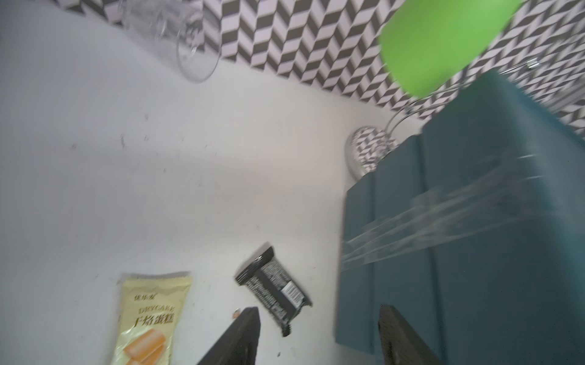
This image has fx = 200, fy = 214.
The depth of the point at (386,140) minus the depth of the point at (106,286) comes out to 23.9 cm.
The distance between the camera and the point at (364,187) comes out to 29.7 cm.
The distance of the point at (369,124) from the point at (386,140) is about 6.4 cm.
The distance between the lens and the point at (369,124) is 47.8 cm.
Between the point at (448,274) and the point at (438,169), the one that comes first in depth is the point at (448,274).
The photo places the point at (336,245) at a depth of 30.8 cm.
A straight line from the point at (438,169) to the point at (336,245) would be 17.2 cm long.
